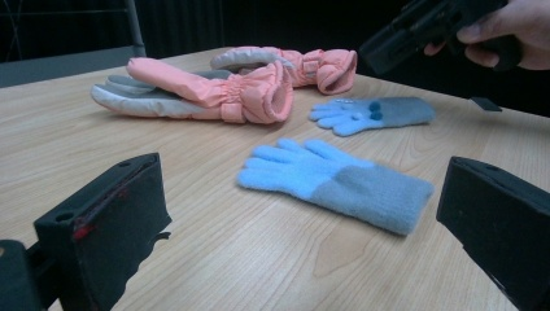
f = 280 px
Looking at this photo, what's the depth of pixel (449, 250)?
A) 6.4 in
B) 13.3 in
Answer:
A
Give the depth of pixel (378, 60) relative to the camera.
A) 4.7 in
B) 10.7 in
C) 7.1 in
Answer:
B
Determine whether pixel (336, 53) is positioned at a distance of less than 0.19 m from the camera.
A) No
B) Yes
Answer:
A
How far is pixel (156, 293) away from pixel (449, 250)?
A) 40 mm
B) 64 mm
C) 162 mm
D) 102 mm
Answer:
C
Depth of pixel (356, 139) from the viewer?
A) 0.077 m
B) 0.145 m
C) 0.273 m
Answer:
C
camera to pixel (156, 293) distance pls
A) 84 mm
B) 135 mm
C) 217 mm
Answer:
B
